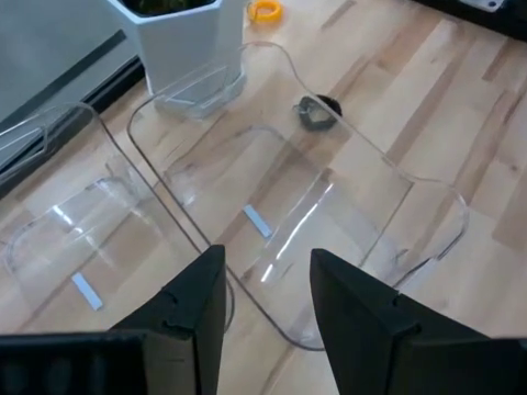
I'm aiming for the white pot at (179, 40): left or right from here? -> That's left.
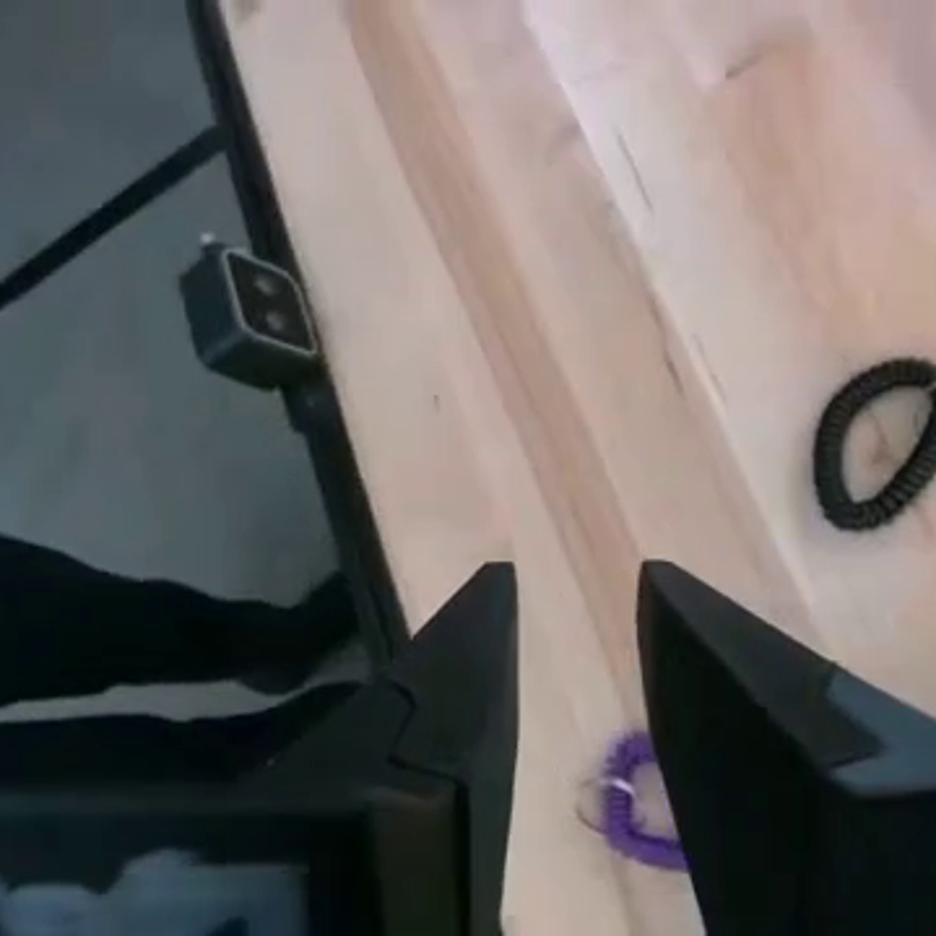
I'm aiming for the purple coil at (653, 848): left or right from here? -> That's right.
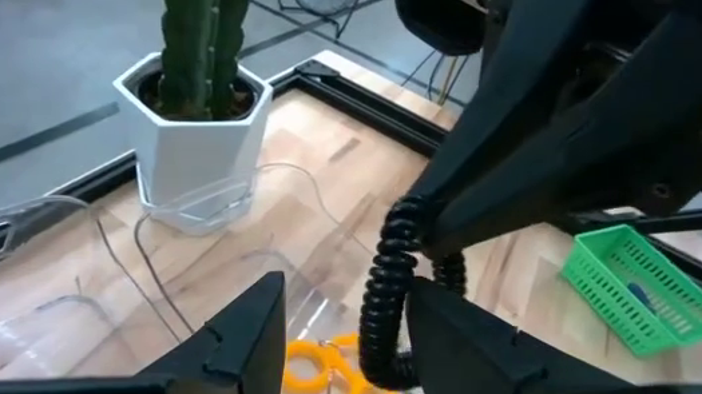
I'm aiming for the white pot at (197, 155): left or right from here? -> That's left.
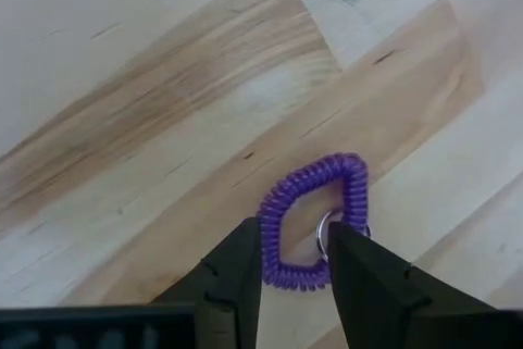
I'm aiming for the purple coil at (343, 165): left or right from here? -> That's right.
